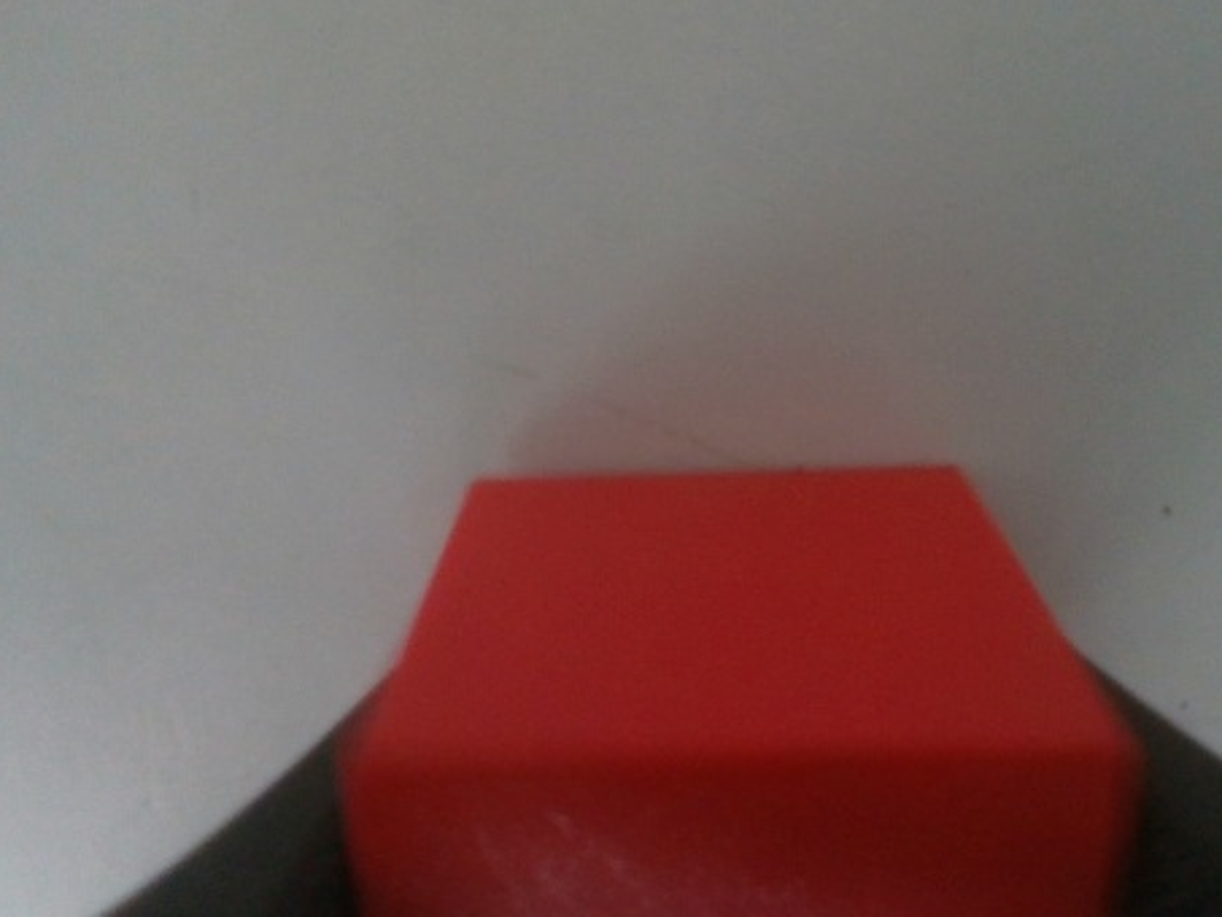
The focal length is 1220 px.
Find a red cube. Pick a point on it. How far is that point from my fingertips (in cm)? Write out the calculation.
Where the fingertips would meet: at (738, 750), depth ≈ 11.9 cm
Red cube: at (737, 705), depth ≈ 8.4 cm
Ahead = object depth - fingertip depth = 8.4 - 11.9 = -3.5 cm
Right of the fingertips ≈ -0.1 cm
Down from the fingertips ≈ -1.2 cm
Total distance = sqrt(ahead^2 + right^2 + down^2) = sqrt((-3.5)^2 + (-0.1)^2 + (-1.2)^2) = 3.7 cm
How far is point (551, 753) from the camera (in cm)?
8.0
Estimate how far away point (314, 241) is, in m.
0.117
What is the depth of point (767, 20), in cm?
11.1
